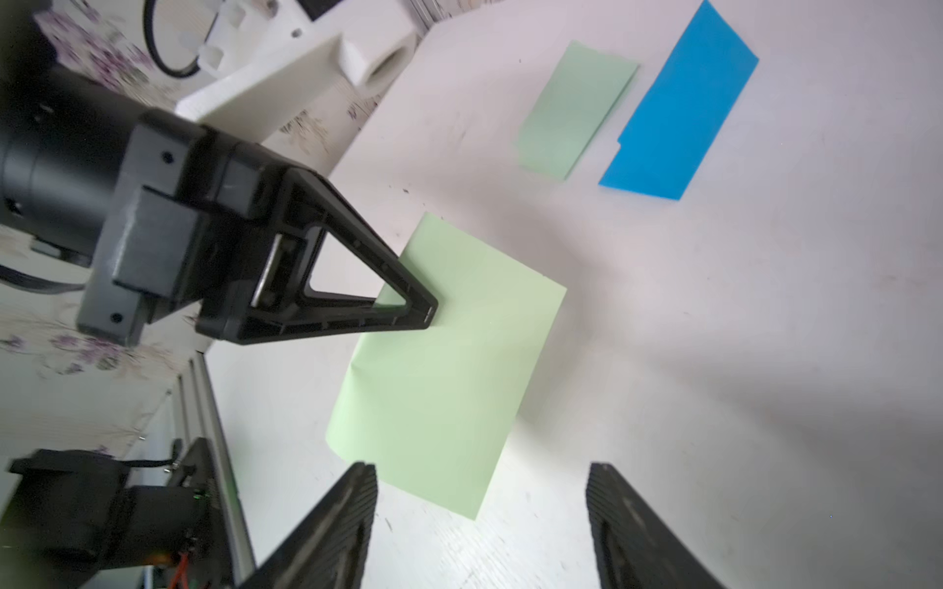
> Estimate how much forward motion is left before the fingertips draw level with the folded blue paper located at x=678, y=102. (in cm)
Approximately 19.0 centimetres
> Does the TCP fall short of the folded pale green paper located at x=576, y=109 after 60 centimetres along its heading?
Nope
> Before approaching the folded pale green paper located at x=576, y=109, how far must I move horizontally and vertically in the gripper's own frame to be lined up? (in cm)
8.9 centimetres to the right; 9.3 centimetres up
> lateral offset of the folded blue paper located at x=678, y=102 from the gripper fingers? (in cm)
13.5 centimetres to the right
